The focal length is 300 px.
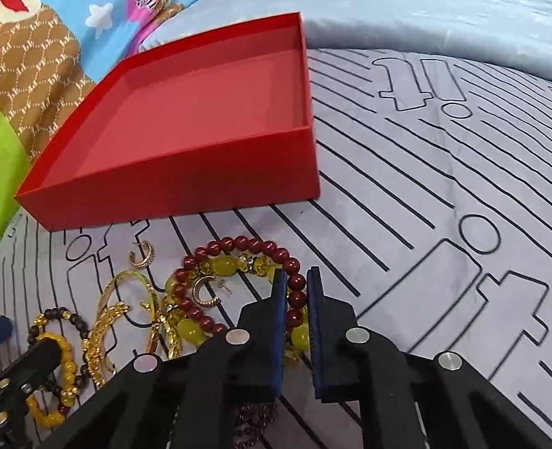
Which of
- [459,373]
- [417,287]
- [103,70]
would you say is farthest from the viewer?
[103,70]

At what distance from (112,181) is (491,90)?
1.027ft

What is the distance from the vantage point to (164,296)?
0.501 feet

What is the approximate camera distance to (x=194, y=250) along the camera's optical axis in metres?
0.167

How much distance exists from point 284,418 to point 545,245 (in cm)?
16.1

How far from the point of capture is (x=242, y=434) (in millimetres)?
101

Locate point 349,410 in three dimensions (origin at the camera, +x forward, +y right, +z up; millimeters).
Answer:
(102, 28, -77)

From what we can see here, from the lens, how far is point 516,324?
0.327ft

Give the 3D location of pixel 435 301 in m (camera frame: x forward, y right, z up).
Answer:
(0.119, 0.072, -0.036)

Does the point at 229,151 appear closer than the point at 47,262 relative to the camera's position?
Yes

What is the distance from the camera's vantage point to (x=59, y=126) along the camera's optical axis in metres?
0.295

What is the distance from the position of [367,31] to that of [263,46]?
0.396ft

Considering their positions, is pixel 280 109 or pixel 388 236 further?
pixel 280 109

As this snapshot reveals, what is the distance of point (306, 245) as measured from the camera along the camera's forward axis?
6.02 inches

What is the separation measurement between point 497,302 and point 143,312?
182 millimetres

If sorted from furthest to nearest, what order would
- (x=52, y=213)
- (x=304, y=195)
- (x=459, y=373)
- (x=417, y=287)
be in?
(x=52, y=213)
(x=304, y=195)
(x=417, y=287)
(x=459, y=373)

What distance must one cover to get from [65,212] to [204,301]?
137 mm

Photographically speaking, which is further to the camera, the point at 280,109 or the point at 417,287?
the point at 280,109

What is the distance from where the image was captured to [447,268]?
0.127 m

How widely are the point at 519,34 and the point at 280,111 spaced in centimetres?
31.7

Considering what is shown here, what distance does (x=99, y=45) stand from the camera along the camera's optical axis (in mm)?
332

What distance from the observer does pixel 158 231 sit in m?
0.182

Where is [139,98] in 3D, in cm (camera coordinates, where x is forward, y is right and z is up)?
(32.1, -17.4, 15.4)
